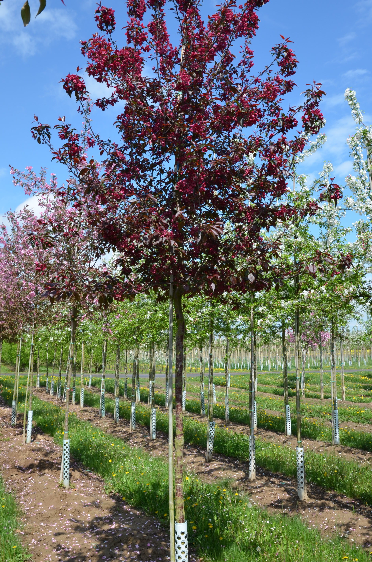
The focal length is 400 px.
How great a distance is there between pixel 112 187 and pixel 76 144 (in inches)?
30.4

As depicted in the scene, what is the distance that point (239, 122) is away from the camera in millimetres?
4558

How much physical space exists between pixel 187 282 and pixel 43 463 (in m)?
8.48

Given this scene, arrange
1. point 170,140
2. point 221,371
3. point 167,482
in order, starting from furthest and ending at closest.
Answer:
point 221,371 → point 167,482 → point 170,140

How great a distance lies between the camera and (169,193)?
4.88 meters

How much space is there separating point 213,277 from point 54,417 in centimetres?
1511

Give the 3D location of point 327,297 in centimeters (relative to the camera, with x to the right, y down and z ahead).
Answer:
(303, 34, 847)

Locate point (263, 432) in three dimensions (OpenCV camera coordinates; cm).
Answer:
(305, 593, 1601)

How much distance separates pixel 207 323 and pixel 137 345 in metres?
4.26

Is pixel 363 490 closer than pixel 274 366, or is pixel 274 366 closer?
pixel 363 490

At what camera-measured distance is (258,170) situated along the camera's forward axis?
180 inches

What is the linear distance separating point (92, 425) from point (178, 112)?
49.4 feet

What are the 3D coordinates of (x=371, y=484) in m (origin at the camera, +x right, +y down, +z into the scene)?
(4.02, 4.38, 8.81)

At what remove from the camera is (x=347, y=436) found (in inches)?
557

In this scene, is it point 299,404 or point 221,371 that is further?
point 221,371

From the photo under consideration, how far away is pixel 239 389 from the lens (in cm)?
3426

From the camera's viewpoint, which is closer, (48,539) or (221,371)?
(48,539)

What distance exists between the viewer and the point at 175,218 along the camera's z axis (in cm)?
424

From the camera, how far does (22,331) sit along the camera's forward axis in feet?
47.8

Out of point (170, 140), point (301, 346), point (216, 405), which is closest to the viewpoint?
point (170, 140)

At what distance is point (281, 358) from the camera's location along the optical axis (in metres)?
67.9

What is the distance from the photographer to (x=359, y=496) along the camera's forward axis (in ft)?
28.9

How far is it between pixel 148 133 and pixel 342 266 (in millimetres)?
3877
